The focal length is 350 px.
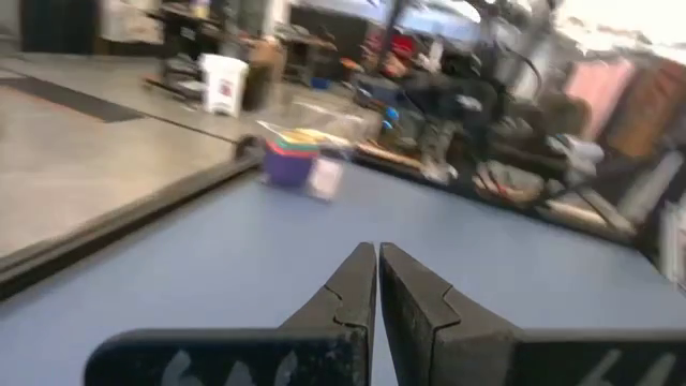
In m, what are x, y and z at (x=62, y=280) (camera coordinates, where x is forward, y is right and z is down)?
(0.297, -0.245, 0.073)

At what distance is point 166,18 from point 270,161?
15.179 ft

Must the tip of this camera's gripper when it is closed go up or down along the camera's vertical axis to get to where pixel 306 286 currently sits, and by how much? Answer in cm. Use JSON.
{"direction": "down", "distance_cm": 7.5}

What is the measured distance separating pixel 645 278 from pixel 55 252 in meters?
0.807

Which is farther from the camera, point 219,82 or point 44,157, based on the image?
point 219,82

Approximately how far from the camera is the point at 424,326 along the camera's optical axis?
0.205 ft

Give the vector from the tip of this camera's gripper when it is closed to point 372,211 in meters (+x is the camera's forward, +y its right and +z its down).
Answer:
(0.454, 0.033, 0.006)

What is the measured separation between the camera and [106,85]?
398.4 cm

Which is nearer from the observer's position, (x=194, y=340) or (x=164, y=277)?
(x=194, y=340)

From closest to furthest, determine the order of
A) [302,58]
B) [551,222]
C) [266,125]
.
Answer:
[266,125], [551,222], [302,58]

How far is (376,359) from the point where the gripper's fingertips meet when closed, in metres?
0.223

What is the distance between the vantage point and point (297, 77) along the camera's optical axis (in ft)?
18.167

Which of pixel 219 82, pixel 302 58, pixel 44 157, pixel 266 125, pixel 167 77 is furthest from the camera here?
pixel 302 58

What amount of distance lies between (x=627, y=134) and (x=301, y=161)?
15.375 ft

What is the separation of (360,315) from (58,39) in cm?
597.1

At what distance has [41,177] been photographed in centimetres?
199.8

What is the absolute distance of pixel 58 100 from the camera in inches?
125.88

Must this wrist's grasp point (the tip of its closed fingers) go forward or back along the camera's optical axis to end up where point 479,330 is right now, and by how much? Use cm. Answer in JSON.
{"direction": "back", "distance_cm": 5.3}

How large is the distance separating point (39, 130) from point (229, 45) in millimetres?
2433

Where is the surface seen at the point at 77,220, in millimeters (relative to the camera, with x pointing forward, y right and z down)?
(1725, -1347, 122)

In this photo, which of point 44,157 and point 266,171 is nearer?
point 266,171

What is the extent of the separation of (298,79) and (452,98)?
534.9cm

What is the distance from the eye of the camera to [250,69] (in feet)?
14.354

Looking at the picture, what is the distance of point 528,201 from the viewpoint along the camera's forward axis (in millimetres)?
705

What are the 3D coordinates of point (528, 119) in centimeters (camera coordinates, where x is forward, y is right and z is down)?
(80.6, 42.8, -17.9)

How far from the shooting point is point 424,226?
0.558m

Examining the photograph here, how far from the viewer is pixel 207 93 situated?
3928mm
